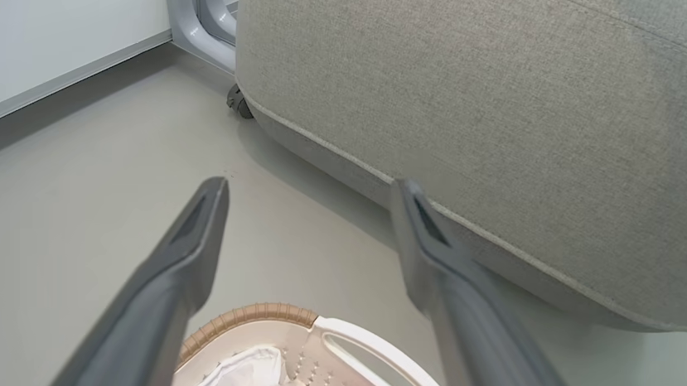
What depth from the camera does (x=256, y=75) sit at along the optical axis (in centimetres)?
45.6

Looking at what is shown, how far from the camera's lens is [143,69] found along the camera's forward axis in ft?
2.18

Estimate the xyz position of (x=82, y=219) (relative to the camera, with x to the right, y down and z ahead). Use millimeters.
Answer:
(-317, 34, 460)

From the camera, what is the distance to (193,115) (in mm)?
614

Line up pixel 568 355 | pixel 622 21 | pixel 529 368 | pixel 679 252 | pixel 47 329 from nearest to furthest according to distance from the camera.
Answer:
pixel 529 368
pixel 622 21
pixel 679 252
pixel 47 329
pixel 568 355

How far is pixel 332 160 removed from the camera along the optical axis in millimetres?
478

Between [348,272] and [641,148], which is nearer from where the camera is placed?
[641,148]

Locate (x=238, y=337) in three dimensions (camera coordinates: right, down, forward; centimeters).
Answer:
(-7.7, 10.5, 29.4)

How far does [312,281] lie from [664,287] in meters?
0.32

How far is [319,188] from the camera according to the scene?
57.0 cm

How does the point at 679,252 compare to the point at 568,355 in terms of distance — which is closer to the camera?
the point at 679,252

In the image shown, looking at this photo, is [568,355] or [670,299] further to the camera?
[568,355]

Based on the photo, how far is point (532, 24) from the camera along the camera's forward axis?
305mm

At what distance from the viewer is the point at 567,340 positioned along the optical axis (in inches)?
19.27

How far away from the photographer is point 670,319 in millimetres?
379

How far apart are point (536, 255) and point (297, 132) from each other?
276mm

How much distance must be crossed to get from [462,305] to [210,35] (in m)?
0.71

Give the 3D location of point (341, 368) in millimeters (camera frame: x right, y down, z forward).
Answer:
(-2, 127, 303)

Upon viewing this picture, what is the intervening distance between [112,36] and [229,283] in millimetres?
404

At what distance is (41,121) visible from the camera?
0.54m

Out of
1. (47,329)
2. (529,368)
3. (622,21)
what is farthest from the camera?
(47,329)

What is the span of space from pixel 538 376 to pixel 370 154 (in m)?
0.37

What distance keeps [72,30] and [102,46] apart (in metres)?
0.05
